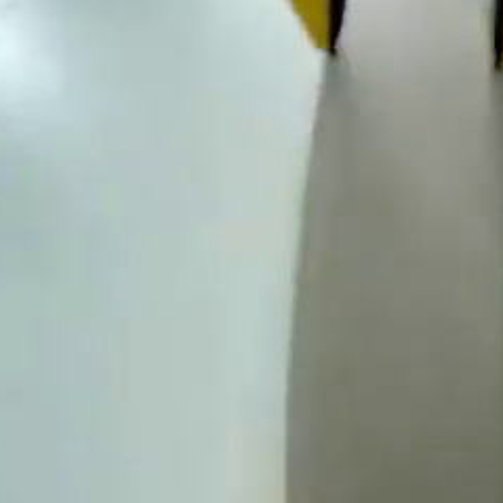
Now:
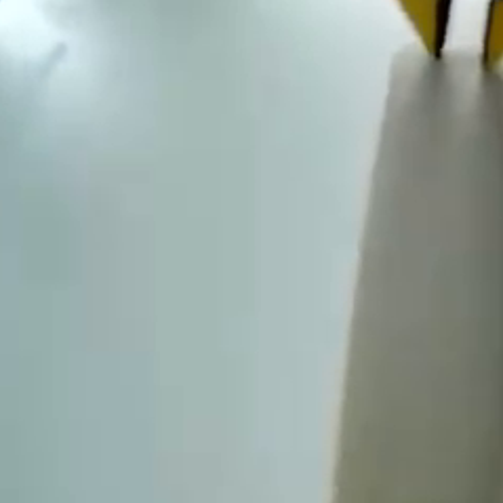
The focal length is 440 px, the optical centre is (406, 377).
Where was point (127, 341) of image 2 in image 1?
[50, 396]
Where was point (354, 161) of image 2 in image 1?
[300, 145]
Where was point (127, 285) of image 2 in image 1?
[45, 326]
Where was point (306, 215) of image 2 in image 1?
[241, 222]
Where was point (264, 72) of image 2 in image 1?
[194, 51]
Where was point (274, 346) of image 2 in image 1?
[211, 398]
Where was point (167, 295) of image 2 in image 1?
[86, 337]
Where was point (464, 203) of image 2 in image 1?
[446, 195]
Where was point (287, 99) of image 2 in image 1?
[219, 79]
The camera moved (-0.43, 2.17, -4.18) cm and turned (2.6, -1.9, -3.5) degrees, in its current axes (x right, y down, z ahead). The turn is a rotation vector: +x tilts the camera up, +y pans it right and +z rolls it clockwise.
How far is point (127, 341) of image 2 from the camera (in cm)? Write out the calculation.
Same point in image 1: (50, 396)
Lens distortion: too large to triangulate
Estimated depth ≈ 17.7 cm
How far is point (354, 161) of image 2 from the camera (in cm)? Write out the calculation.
Same point in image 1: (300, 145)
Lens distortion: too large to triangulate
Estimated depth ≈ 18.9 cm
